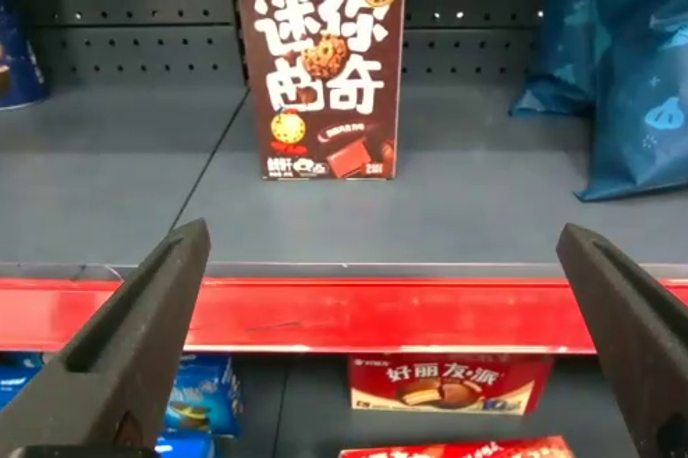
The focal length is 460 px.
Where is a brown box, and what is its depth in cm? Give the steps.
Location: (323, 43)
Endpoints: (252, 89), (399, 89)
Apparent size = 399 - 252 = 147 px
True size ≈ 9.4 cm
Depth = focal length * true size / apparent size = 460 * 9.4 / 147 = 29.4 cm
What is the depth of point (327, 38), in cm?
27.5
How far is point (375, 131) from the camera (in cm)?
30.6
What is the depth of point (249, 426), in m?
0.644
